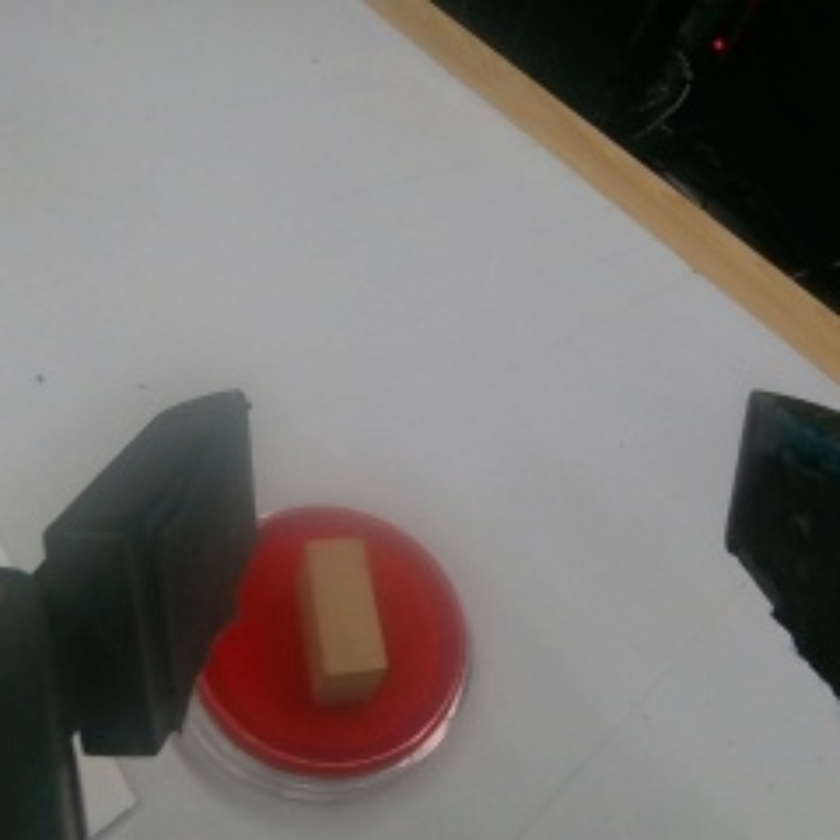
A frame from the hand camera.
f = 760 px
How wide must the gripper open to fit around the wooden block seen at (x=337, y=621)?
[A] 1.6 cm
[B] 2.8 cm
[A] 1.6 cm

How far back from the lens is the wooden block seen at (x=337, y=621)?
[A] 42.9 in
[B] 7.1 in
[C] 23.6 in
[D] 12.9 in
[B] 7.1 in

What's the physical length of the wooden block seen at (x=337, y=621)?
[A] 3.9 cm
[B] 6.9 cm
[A] 3.9 cm

